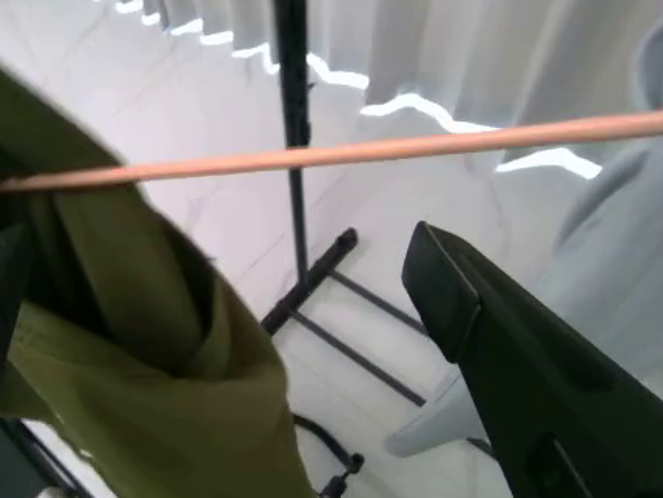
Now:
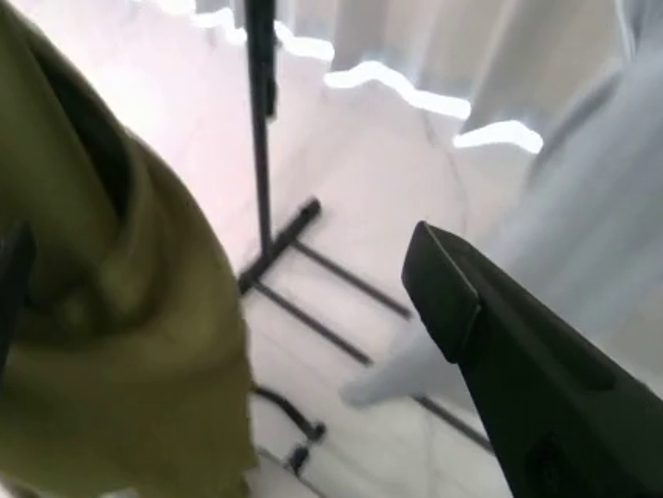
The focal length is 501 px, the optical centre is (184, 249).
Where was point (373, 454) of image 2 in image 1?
[415, 487]
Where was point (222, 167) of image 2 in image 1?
[259, 197]
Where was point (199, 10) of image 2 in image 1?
[237, 45]
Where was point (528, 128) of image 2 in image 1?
[574, 153]
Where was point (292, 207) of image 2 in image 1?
[329, 239]
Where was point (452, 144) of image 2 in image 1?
[493, 169]
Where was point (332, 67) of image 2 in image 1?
[368, 99]
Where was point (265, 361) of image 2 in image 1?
[305, 392]
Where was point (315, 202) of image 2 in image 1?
[352, 232]
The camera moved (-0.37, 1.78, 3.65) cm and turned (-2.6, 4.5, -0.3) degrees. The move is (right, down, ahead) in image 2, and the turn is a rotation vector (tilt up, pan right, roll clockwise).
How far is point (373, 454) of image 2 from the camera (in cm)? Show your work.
Match in image 1: (415, 487)
Lens distortion: small
Corrected for the turn = (415, 487) rotated by (2.6, -4.5, 0.3) degrees = (364, 454)
Parallax in x = 364 - 373 = -9 px, too small to triangulate
Depth by eye: about 94.2 cm
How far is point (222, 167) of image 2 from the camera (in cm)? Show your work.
Match in image 1: (259, 197)
Lens distortion: small
Corrected for the turn = (259, 197) rotated by (2.6, -4.5, 0.3) degrees = (220, 175)
Parallax in y = 175 - 167 = 8 px, too small to triangulate
Depth by eye: about 135.5 cm
